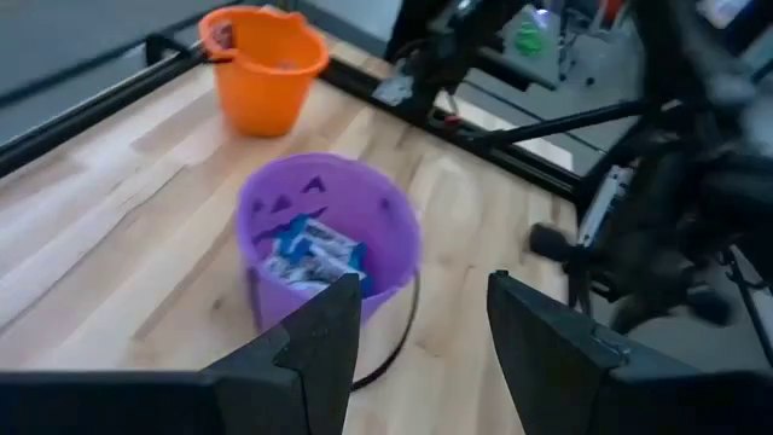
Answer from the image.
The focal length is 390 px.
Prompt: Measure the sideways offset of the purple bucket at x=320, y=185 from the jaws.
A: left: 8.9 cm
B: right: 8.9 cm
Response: A

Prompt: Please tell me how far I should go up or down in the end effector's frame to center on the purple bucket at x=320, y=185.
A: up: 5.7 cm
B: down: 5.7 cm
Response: B

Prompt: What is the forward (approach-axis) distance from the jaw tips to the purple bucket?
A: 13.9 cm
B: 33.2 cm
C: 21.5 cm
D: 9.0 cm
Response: B

